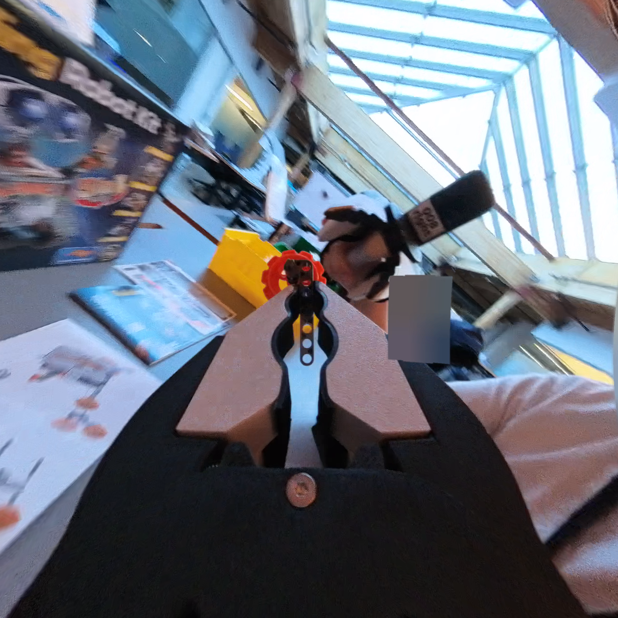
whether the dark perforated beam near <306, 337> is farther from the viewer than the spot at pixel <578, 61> Nope.
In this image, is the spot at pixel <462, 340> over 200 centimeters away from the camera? Nope.
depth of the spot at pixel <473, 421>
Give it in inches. 2.6 inches.
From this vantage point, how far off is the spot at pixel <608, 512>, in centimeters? 25.5 centimeters.
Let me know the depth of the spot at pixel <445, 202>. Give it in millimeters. 272 millimeters.
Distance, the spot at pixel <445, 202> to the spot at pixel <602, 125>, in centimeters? 658.3 centimeters.
